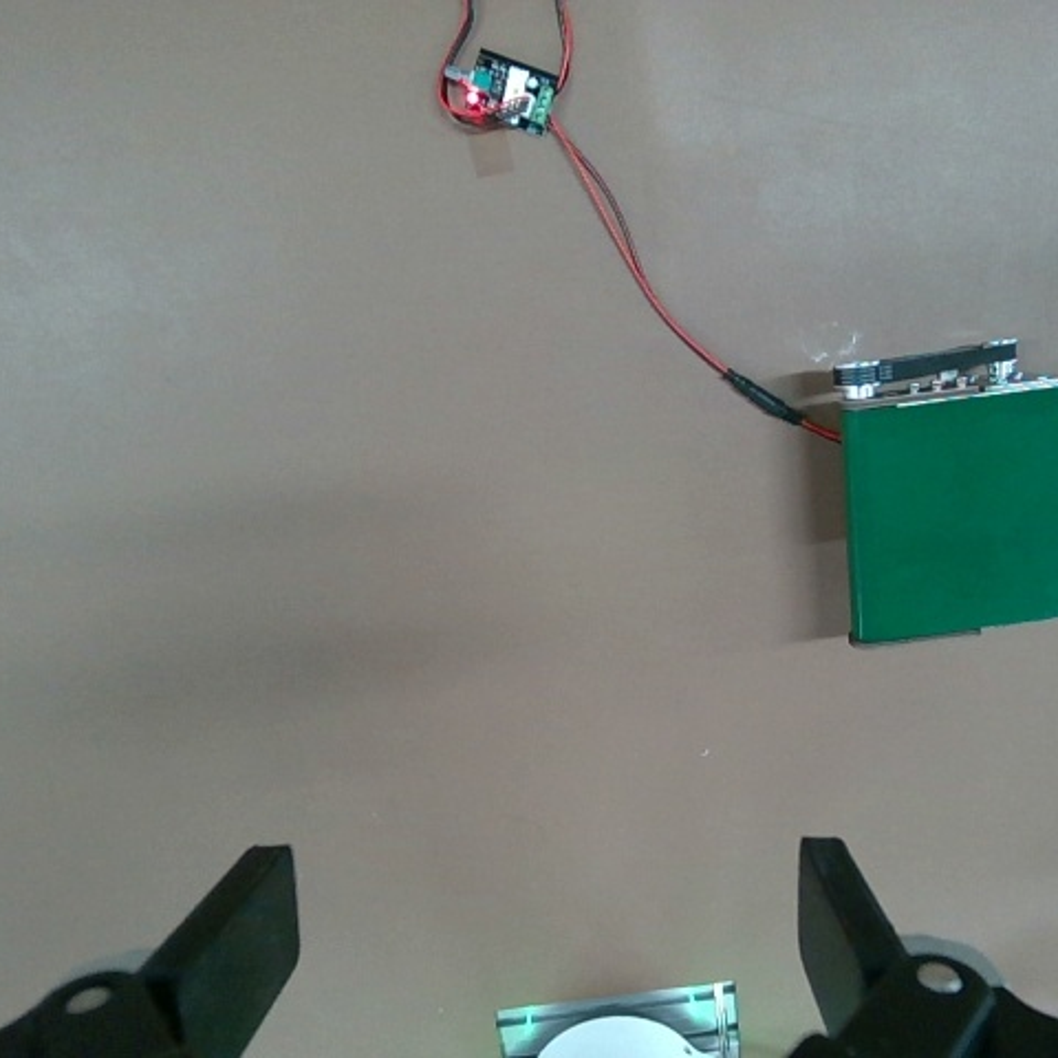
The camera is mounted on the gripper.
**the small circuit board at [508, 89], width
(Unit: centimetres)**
roughly 3.4 cm

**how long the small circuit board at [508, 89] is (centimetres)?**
roughly 5.1 cm

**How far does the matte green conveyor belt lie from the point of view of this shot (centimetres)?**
roughly 52.1 cm

